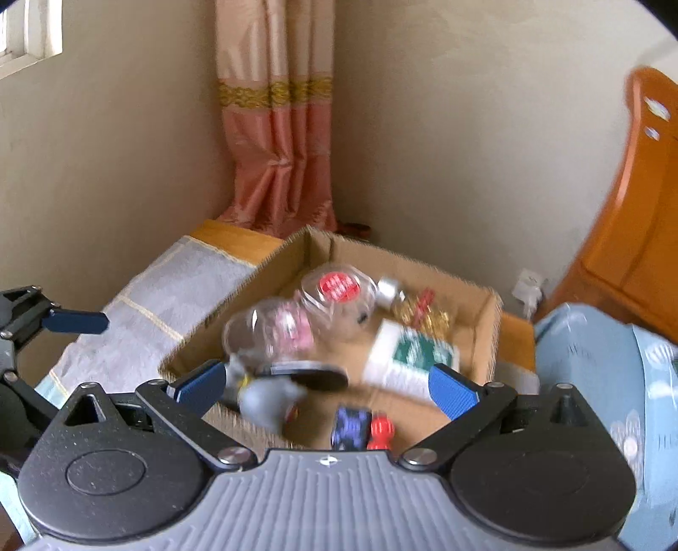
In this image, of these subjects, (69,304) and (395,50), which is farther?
(395,50)

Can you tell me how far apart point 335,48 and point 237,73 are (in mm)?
362

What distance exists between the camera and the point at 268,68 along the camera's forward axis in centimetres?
47.7

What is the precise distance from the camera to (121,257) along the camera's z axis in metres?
0.56

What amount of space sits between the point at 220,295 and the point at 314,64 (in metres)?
0.52

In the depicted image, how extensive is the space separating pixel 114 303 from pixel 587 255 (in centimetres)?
88.7

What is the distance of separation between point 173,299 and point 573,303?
79.6 cm

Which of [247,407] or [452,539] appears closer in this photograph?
[452,539]

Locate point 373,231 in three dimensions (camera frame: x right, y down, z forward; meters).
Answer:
(0.149, -0.193, 1.008)

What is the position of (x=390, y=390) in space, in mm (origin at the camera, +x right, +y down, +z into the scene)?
(57, 89, 271)

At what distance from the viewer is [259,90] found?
1.644 feet

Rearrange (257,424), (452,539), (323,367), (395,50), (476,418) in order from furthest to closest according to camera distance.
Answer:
(395,50) > (323,367) > (257,424) > (476,418) > (452,539)

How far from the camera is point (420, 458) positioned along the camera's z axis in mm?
55

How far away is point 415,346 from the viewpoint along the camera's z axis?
0.903 feet

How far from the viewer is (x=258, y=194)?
67.5cm

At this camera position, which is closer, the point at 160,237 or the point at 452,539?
the point at 452,539

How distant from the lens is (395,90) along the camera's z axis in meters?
0.69

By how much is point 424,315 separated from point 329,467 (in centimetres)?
29.1

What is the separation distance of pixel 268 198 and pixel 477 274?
0.65m

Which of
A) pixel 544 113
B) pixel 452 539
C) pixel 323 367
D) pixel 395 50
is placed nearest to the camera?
pixel 452 539

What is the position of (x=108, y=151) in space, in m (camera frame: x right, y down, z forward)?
(-0.399, -0.255, 0.430)

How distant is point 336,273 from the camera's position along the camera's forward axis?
34.9 centimetres

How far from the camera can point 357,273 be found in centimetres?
35.8
